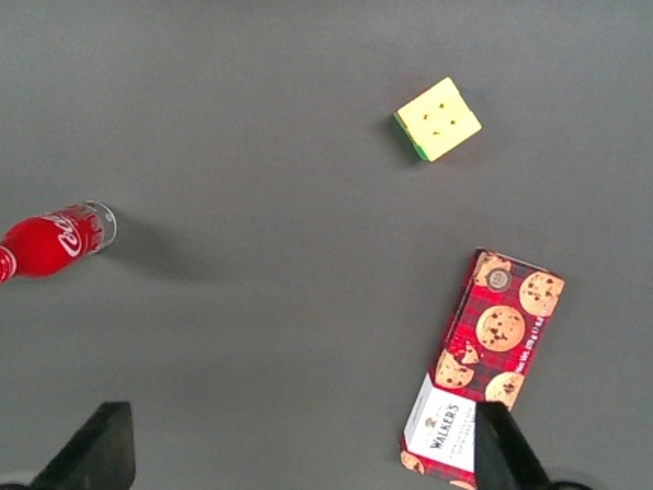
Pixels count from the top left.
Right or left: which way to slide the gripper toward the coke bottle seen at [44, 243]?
left
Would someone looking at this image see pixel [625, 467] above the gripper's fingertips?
no
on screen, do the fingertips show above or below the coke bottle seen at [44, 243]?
below
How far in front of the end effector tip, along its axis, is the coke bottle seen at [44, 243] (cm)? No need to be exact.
approx. 32 centimeters
